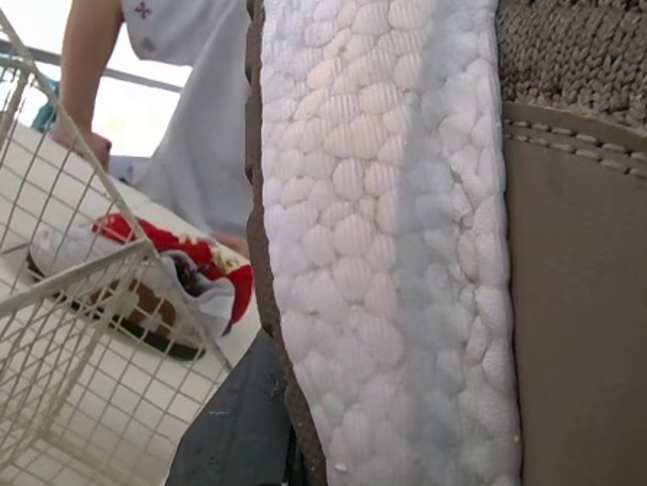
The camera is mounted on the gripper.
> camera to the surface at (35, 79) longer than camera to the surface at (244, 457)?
Yes.
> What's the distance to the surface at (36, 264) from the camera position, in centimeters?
43.6 centimetres.
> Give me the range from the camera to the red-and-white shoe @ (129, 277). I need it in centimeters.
25.7 centimetres.
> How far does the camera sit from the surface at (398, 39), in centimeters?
6.3 centimetres.
